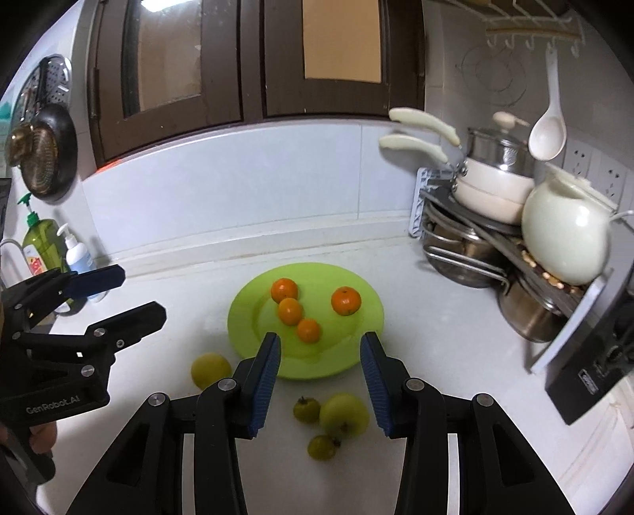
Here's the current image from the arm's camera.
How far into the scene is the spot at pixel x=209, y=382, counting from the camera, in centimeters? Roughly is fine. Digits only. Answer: 23
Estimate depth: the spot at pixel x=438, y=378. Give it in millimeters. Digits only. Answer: 262
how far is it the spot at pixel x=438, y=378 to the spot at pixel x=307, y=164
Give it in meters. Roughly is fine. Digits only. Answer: 0.40
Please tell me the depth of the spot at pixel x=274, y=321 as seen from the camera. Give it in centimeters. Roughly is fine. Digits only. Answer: 34
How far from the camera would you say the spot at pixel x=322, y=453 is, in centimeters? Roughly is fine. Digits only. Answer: 19
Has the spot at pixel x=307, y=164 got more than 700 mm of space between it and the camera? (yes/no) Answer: no
